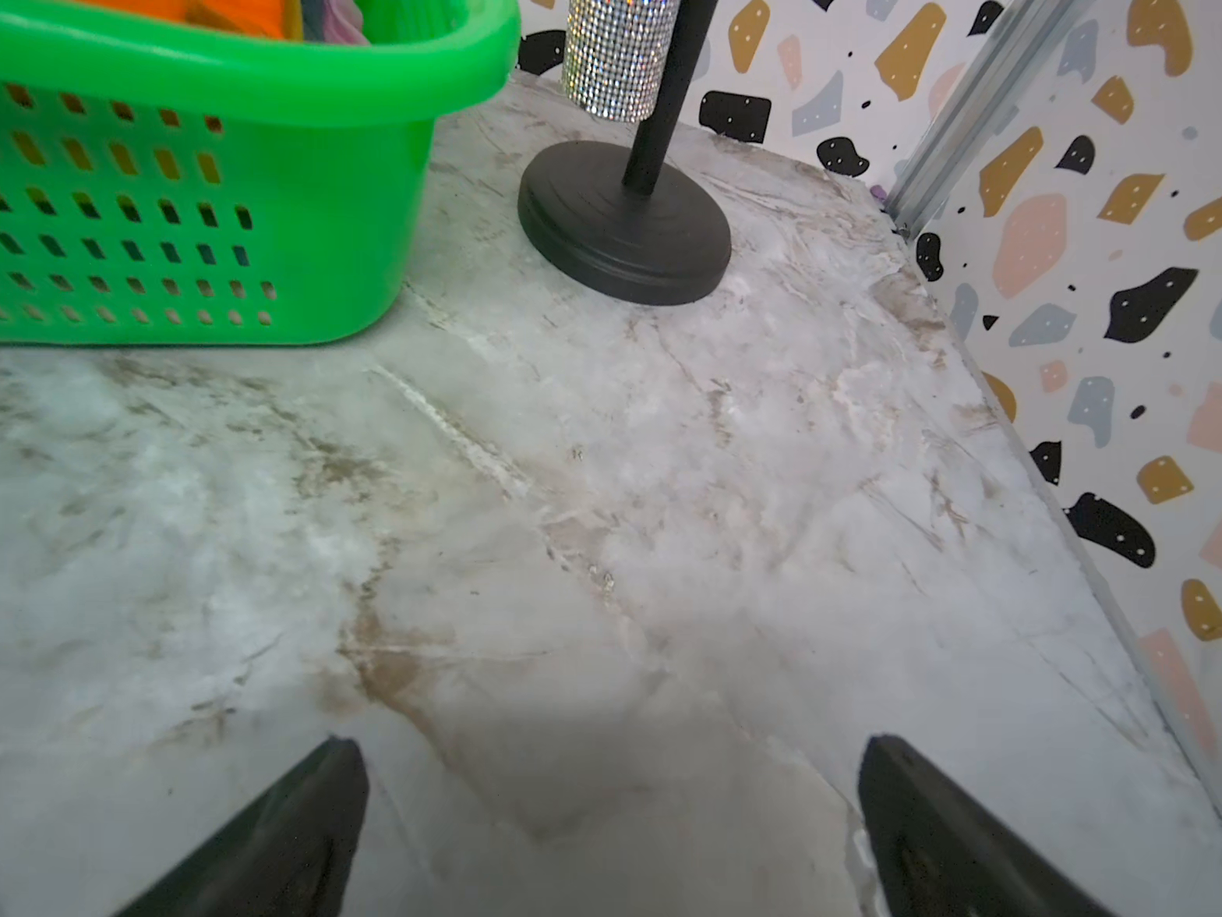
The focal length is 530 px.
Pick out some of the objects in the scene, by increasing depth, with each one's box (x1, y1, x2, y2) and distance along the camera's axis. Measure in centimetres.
1. silver rhinestone cup: [563, 0, 680, 122]; 18.7 cm
2. black round-base stand: [518, 0, 731, 306]; 24.5 cm

